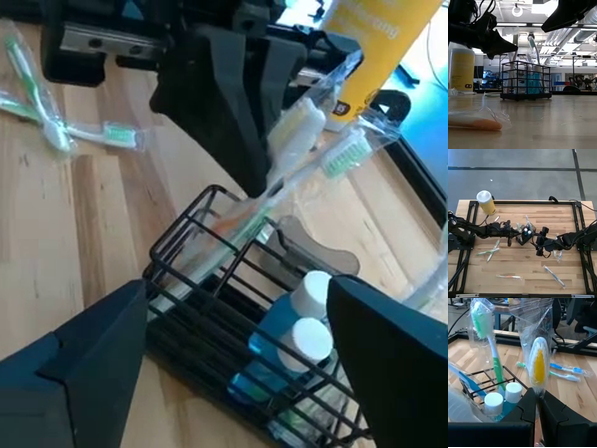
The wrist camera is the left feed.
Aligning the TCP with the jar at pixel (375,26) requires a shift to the right.
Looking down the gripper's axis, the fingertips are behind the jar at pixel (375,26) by 37.2 centimeters.
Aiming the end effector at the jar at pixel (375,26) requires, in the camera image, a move up.
